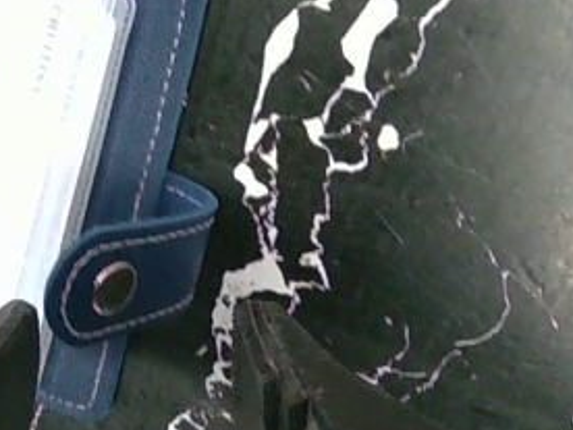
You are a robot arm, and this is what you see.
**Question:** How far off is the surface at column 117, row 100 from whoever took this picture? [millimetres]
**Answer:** The camera is 163 millimetres from the surface at column 117, row 100.

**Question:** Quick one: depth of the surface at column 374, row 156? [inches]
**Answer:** Around 6.3 inches.

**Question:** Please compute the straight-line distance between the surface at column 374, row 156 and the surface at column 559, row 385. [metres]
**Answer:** Just about 0.058 metres.

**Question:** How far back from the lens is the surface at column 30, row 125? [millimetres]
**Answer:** Maybe 163 millimetres.

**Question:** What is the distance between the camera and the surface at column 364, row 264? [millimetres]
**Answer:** 167 millimetres, roughly.

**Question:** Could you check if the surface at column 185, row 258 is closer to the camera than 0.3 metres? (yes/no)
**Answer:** Yes.

